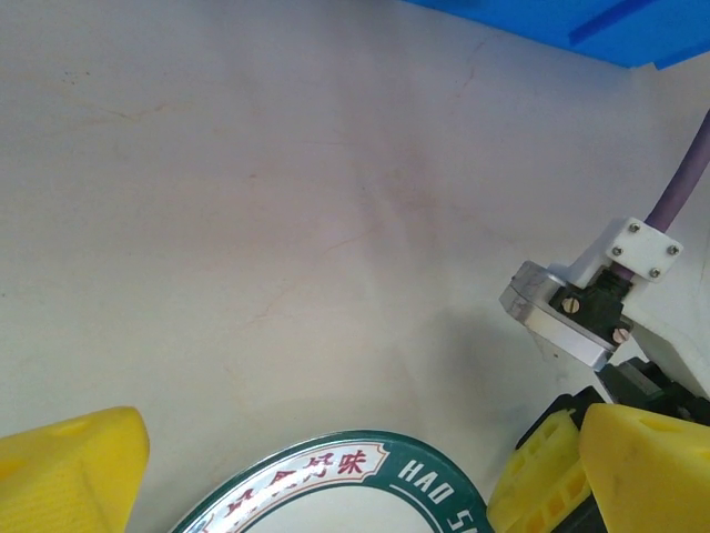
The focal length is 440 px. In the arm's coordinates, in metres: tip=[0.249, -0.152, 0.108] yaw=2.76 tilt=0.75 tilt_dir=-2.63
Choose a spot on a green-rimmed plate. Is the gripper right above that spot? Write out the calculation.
Green-rimmed plate: pixel (348, 482)
Where the gripper would land: (248, 378)
Gap right in the image ≈ 0.041 m
Gap up in the image ≈ -0.045 m
Image right, in the arm's axes = (cos(yaw), sin(yaw)) = (cos(2.76), sin(2.76)) = (-0.928, 0.372)
Image up, in the arm's axes = (-sin(yaw), cos(yaw)) = (-0.372, -0.928)
Move = gap right × image right + gap up × image up = 0.041 × (-0.928, 0.372) + (-0.045) × (-0.372, -0.928) = (-0.021, 0.057) m
New position = tip + move = (0.249, -0.152) + (-0.021, 0.057) = (0.228, -0.095) m
Length of the move = √((-0.021)² + 0.057²) = 0.061 m
Lined up (within 0.02 m)? 0.061 ≥ 0.02, so no
